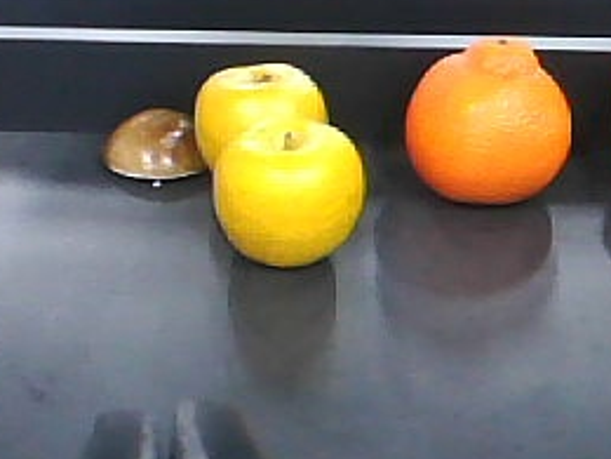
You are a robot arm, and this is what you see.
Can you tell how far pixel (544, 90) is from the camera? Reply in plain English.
Measured from the camera, pixel (544, 90) is 703 mm away.
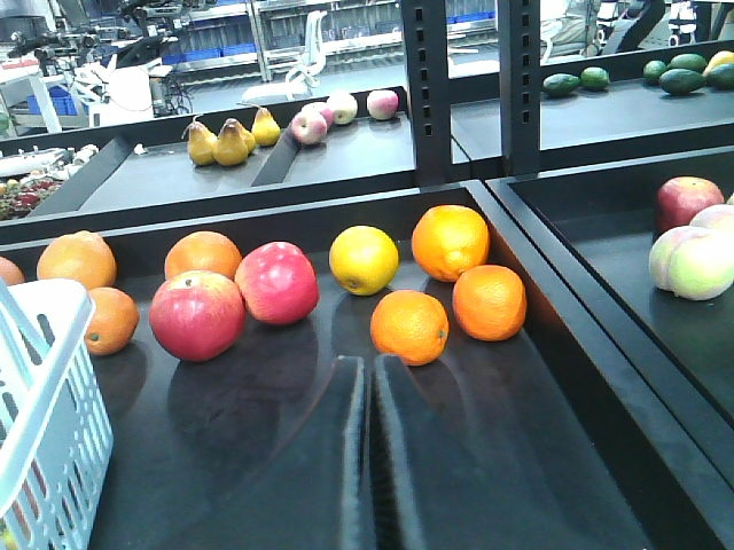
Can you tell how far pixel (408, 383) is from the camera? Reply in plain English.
Measured from the camera, pixel (408, 383) is 102 mm away.
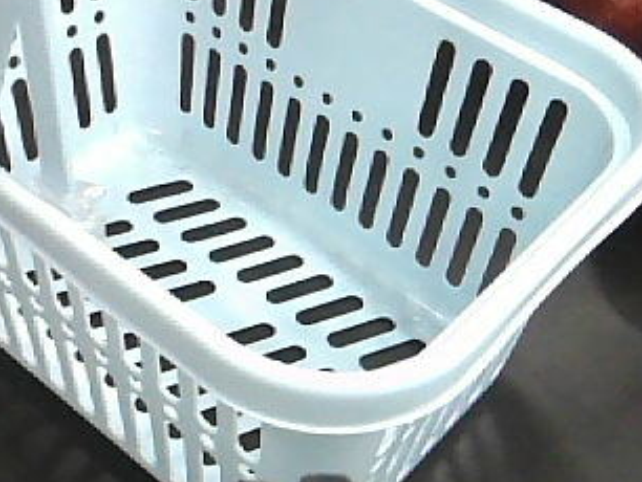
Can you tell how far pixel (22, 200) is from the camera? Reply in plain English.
Measured from the camera, pixel (22, 200) is 288 mm away.
